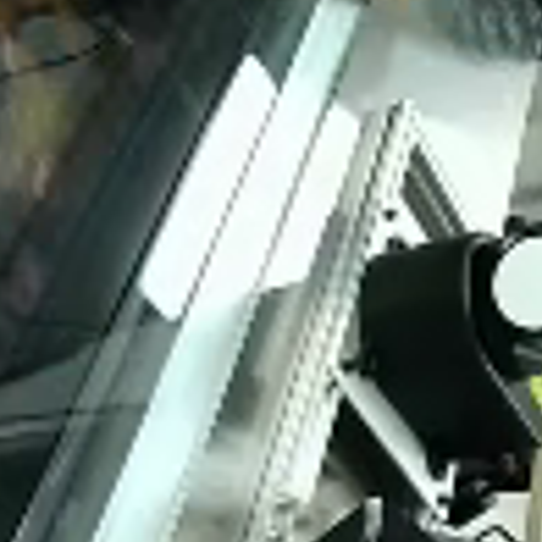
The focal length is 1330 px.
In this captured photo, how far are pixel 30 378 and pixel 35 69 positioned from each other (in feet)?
0.468

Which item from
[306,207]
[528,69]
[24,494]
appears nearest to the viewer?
[24,494]

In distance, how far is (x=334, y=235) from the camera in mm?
813

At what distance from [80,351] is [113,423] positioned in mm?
37

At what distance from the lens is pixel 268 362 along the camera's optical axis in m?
0.718

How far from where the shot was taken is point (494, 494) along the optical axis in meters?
0.891

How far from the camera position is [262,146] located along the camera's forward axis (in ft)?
2.500

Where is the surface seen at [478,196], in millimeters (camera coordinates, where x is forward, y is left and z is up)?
(1021, -160, 58)

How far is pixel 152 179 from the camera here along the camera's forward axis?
0.670 metres

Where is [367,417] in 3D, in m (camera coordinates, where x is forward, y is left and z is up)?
(0.756, -0.055, -0.084)

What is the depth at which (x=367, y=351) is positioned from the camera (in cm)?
76.5

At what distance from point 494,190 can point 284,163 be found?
1.063 feet

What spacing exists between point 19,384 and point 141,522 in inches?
3.50

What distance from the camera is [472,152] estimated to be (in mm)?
1029

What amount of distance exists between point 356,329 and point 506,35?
47.0 cm

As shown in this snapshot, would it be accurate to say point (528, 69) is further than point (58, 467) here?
Yes

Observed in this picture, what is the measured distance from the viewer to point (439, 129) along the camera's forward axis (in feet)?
3.212

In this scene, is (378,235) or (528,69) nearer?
(378,235)

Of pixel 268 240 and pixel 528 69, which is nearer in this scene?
pixel 268 240

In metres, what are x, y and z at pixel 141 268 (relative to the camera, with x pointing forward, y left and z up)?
(0.650, 0.063, 0.001)

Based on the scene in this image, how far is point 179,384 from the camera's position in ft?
2.134

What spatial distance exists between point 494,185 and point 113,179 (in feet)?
1.591

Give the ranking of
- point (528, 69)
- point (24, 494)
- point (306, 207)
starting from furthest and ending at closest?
1. point (528, 69)
2. point (306, 207)
3. point (24, 494)
